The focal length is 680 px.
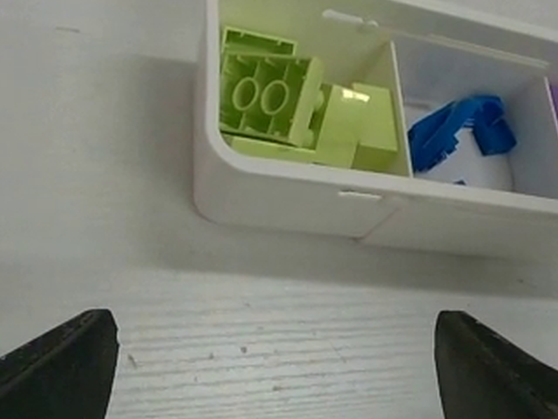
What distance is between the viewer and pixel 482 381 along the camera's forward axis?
11.2 centimetres

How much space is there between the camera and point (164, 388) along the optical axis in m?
0.250

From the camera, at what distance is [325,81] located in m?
0.327

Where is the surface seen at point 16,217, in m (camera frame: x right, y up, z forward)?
(-0.098, -0.003, 0.259)

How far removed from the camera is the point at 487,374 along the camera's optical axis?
109 mm

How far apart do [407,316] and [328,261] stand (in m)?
0.043

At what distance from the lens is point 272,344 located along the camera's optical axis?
0.890ft

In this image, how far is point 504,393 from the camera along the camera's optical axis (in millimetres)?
100

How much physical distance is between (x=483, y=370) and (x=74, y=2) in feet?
0.861

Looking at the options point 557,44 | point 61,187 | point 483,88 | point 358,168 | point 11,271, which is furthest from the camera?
point 483,88

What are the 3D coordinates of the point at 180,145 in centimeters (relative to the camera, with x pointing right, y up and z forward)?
(-4.2, 2.7, 29.7)

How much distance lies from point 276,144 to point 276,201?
22mm

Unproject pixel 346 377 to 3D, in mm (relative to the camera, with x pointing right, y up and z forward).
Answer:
(28, -69, 276)

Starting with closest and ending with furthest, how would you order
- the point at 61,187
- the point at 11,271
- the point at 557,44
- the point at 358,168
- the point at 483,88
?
the point at 11,271
the point at 61,187
the point at 358,168
the point at 557,44
the point at 483,88

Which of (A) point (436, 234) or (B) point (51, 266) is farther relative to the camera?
(A) point (436, 234)

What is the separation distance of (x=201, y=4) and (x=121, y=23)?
42mm

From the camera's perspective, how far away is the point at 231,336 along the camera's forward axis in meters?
0.267

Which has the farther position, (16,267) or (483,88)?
(483,88)

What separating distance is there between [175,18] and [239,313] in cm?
14.4

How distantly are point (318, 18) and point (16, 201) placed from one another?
14.4 cm

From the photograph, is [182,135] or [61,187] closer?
[61,187]

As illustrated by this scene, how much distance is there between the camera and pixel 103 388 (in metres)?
0.141

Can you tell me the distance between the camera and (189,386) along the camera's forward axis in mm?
253
